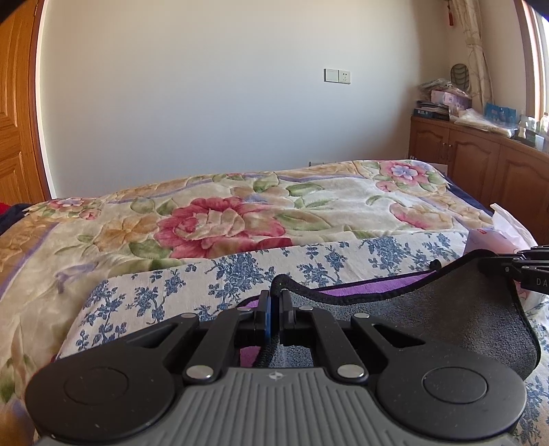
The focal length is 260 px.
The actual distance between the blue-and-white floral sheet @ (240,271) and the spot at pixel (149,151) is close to 1.189 metres.
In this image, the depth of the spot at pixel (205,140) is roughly 1.228 metres.
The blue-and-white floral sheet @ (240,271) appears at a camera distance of 0.311 metres.
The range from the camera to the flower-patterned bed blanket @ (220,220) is 0.486 metres.
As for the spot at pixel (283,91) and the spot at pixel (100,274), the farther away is the spot at pixel (283,91).
